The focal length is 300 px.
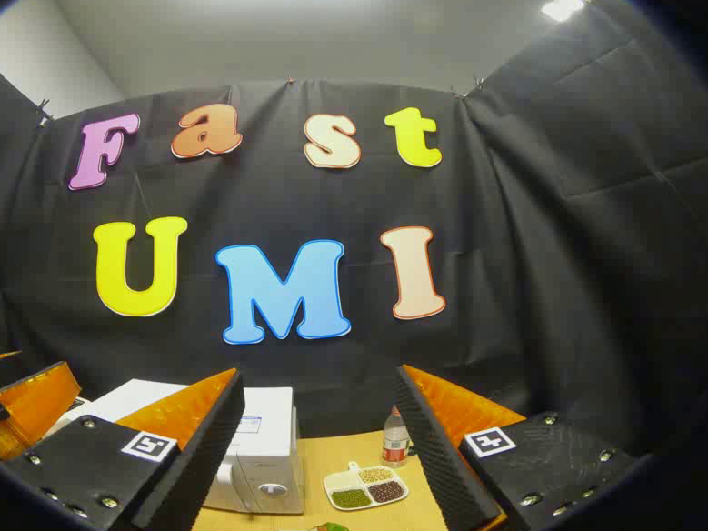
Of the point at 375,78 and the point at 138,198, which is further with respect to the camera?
the point at 375,78

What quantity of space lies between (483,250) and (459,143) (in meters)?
0.472

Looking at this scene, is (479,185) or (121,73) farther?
(121,73)

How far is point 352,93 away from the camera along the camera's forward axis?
0.914 meters

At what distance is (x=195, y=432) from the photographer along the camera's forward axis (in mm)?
77

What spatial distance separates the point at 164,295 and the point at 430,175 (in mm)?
919

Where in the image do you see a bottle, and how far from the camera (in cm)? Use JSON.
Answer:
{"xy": [395, 441], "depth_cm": 50.6}

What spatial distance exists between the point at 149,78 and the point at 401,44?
79.73 inches

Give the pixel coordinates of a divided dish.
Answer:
(365, 486)

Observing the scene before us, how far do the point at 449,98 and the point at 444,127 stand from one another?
0.224 metres

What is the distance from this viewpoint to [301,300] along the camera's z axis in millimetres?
765

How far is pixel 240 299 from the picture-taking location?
2.365ft

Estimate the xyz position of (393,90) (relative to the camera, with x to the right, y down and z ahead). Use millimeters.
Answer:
(189, -787, 961)

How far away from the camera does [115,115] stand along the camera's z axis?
63.0cm

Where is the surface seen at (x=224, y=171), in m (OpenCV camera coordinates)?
(-0.368, -0.309, 0.739)

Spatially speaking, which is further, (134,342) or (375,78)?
(375,78)

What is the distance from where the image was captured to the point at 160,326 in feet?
2.090

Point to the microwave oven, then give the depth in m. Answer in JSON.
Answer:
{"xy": [262, 462], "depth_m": 0.308}

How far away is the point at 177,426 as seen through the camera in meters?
0.077

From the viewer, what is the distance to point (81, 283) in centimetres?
55.6
